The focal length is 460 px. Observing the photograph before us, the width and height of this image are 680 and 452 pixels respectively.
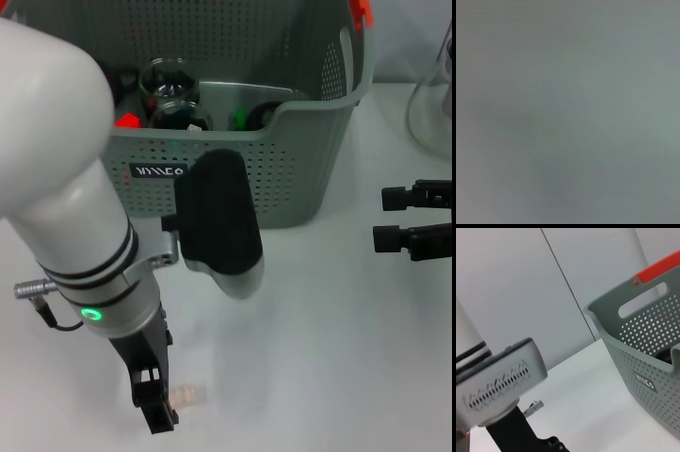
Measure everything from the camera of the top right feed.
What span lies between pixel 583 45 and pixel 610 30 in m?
0.016

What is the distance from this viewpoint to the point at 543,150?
22.4 centimetres

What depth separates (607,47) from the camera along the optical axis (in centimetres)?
23.7

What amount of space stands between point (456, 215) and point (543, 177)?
1.71 inches

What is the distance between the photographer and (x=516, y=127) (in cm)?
22.7

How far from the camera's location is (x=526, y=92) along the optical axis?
231mm

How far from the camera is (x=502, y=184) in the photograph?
22.0 centimetres

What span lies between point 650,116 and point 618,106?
0.054 feet

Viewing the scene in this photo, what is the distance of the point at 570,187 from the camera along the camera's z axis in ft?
0.720

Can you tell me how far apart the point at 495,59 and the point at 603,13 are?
60mm

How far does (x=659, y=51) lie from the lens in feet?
0.776

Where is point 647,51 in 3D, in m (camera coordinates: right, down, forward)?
(0.040, -0.031, 0.237)

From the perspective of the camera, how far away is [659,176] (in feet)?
0.725

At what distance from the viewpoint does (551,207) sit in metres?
0.217

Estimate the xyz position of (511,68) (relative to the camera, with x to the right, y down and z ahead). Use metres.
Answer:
(-0.028, -0.021, 0.234)

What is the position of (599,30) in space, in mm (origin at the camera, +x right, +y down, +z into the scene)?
(16, -41, 239)

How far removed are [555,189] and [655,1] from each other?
11.0 cm

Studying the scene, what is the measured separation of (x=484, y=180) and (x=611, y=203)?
0.061 metres
